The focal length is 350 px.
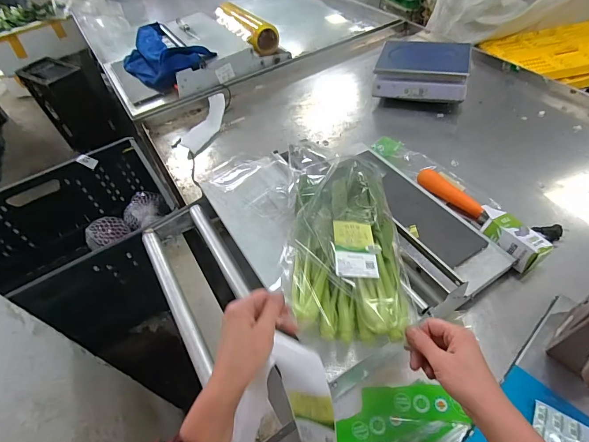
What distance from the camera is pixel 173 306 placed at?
1.967 ft

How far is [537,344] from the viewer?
21.83 inches

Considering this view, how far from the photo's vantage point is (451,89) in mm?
944

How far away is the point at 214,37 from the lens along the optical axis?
119.7cm

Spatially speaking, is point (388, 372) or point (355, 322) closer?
point (355, 322)

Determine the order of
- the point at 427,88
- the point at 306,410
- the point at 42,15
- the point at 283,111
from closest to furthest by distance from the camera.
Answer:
the point at 306,410
the point at 427,88
the point at 283,111
the point at 42,15

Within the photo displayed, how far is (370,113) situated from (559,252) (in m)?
0.602

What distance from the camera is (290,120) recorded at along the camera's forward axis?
1042 mm

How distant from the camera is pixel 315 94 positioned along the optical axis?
114.5 centimetres

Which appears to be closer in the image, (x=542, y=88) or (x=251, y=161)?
(x=251, y=161)

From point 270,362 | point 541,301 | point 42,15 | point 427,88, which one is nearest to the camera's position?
point 270,362

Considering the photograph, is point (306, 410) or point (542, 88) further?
point (542, 88)

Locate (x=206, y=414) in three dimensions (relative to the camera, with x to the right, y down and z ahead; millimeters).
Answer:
(-87, 191, 353)

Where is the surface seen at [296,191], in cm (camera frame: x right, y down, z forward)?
(0.5, -5.3, 61.9)

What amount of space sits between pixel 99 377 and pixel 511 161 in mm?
1069

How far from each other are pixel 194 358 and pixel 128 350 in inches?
15.02

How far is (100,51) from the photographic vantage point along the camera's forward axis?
143.5 cm

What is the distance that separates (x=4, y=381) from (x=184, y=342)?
24.5 centimetres

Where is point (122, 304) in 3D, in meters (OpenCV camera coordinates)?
(-0.402, 0.194, 0.842)

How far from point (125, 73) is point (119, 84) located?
0.162 feet

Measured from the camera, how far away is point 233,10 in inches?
52.88

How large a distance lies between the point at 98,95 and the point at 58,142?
0.549 m

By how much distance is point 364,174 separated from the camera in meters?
0.651
